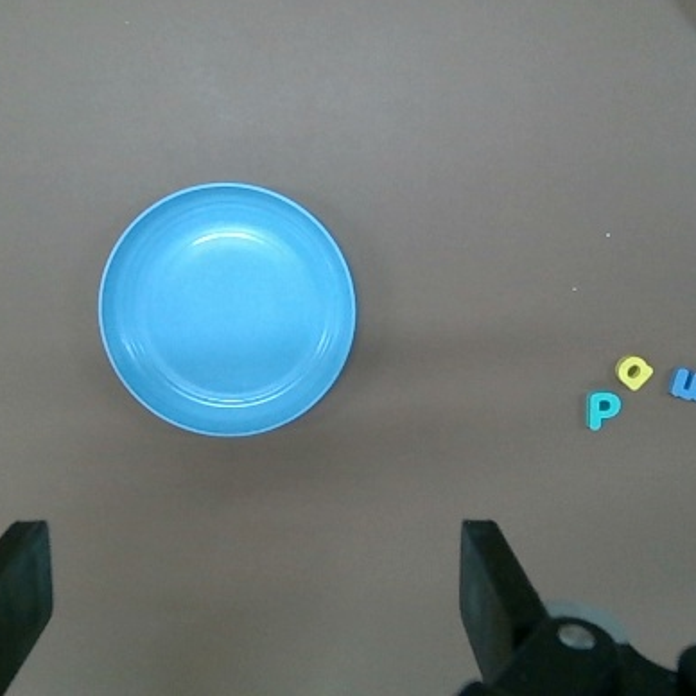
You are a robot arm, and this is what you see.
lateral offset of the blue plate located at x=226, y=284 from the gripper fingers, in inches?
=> Approximately 1.9 in to the left.
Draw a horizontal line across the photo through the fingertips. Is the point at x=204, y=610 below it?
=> Yes.
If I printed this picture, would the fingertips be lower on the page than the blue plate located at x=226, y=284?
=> Yes.
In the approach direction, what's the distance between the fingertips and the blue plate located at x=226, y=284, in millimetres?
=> 390 mm along the approach axis.
